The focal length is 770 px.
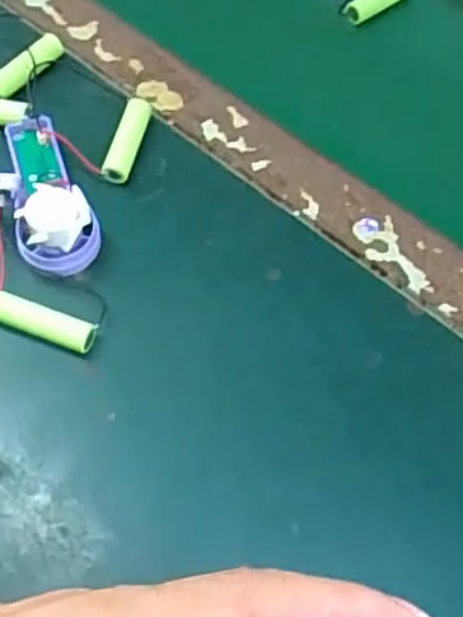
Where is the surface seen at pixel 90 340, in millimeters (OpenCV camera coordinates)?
(-66, 15, 363)

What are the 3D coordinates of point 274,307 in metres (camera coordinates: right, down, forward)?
(0.021, -0.001, 0.380)

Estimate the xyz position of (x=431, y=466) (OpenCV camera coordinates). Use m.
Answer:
(0.088, 0.069, 0.344)

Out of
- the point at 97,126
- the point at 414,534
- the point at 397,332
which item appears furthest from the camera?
the point at 97,126

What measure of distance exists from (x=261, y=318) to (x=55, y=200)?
114 millimetres

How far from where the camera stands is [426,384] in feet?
1.187

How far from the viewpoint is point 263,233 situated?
15.85 inches

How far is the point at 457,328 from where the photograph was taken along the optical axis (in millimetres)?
378

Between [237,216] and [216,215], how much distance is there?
0.011 metres

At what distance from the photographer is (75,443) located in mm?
347

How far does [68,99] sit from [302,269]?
0.168 metres

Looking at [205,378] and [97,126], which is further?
[97,126]

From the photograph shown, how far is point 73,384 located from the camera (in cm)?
36.2

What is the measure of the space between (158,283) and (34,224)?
0.066 m

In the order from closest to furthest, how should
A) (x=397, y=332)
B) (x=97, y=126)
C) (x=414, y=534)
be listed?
1. (x=414, y=534)
2. (x=397, y=332)
3. (x=97, y=126)

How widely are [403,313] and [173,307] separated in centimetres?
11.3

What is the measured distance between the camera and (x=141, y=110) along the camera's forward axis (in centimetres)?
43.3

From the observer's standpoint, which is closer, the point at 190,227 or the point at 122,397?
the point at 122,397

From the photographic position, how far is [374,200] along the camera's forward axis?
0.407m

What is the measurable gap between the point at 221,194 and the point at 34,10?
187 millimetres

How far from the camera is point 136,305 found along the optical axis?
37.8 centimetres

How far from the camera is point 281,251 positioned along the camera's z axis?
15.63 inches

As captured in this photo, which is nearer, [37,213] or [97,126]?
[37,213]
